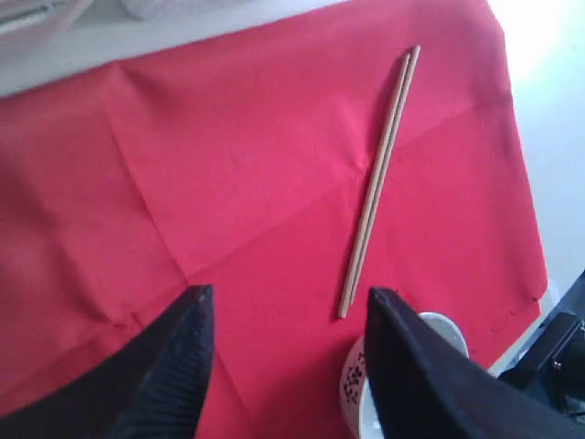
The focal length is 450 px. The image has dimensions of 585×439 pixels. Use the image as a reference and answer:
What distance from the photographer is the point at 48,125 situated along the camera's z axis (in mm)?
243

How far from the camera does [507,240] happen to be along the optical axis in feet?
1.637

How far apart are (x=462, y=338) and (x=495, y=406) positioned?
33.8 centimetres

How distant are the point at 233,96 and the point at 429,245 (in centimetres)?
23.7

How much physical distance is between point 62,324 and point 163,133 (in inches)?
4.92

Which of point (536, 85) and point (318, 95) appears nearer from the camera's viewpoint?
point (318, 95)

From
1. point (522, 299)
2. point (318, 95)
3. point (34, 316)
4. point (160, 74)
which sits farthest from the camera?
point (522, 299)

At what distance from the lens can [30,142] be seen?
0.784ft

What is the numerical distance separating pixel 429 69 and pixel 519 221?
0.215m

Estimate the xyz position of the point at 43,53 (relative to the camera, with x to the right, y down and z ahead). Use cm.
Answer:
(-13.7, -8.1, 25.2)

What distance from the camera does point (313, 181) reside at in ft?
1.155

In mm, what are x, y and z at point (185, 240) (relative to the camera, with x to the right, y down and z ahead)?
(-69, 27, 294)

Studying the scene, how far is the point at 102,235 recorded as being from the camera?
265 millimetres

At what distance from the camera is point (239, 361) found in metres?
0.318

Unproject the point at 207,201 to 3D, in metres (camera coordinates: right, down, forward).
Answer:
(-0.056, 0.002, 0.303)

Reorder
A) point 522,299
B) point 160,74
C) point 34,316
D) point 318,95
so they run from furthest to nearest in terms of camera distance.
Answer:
point 522,299 → point 318,95 → point 160,74 → point 34,316

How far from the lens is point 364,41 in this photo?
375 millimetres

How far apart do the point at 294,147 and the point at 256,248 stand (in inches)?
3.21

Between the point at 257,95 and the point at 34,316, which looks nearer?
the point at 34,316

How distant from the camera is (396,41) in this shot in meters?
0.391

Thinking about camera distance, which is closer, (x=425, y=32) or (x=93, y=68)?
(x=93, y=68)

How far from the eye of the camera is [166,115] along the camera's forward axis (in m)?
0.285

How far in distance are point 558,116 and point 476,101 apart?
0.175m
